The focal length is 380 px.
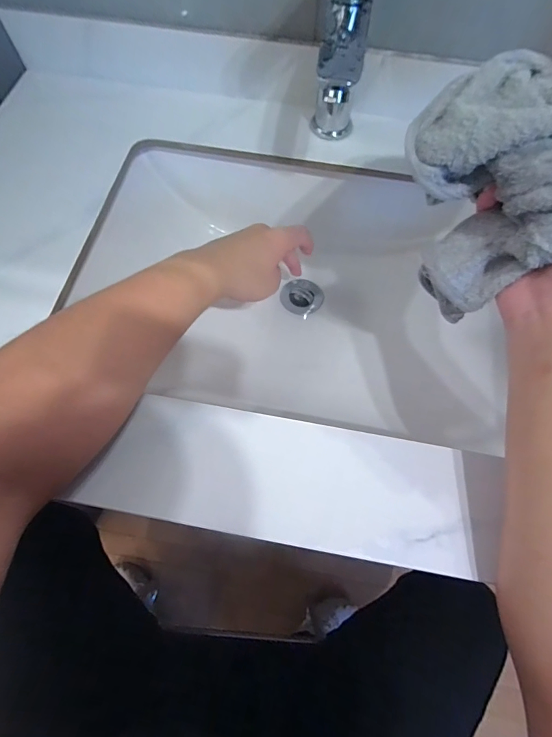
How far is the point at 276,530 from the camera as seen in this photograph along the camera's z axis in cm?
27.9

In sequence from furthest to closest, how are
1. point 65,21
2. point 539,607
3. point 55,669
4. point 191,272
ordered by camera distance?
point 55,669 → point 65,21 → point 191,272 → point 539,607

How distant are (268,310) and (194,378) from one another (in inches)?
5.82

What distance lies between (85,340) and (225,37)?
39.4 centimetres

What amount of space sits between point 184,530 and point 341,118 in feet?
3.120

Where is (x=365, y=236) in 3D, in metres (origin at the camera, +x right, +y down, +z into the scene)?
(0.115, -0.171, 0.489)

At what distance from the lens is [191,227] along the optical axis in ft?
1.686

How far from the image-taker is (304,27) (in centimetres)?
39.8

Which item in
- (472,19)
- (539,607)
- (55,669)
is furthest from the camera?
(55,669)

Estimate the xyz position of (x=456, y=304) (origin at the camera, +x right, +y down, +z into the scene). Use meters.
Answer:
(0.135, -0.048, 0.283)

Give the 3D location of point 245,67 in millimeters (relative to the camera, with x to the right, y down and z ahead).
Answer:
(-35, -346, 435)

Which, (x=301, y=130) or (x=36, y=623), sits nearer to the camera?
(x=301, y=130)

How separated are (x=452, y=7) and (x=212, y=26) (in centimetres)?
25.1

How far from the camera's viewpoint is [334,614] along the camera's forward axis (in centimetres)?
89.3

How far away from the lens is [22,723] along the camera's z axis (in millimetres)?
470

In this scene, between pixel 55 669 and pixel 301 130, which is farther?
pixel 55 669

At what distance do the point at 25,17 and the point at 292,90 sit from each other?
320 mm

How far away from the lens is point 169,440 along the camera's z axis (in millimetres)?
298

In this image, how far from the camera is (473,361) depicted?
412 millimetres

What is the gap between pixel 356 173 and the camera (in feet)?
1.422

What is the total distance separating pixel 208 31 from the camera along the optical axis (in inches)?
16.73

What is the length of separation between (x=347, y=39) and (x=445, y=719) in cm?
77.4
